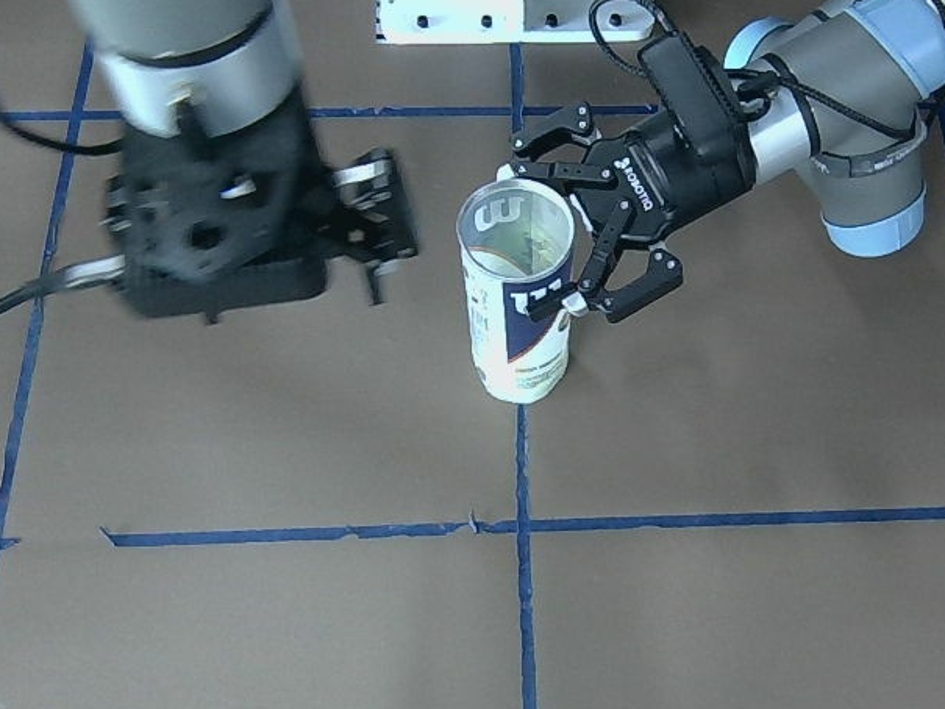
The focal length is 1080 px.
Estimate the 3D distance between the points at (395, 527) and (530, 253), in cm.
23.8
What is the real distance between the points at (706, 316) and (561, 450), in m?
0.176
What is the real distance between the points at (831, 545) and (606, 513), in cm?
17.7
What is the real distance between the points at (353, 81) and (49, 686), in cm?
57.7
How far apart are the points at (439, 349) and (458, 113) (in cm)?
24.4
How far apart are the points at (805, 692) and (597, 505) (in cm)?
20.9
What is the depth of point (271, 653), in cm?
78.7
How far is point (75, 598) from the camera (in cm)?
79.6
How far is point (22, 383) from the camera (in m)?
0.863
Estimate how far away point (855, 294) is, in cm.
93.2
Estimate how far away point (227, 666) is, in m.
0.783
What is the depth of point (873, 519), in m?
0.851
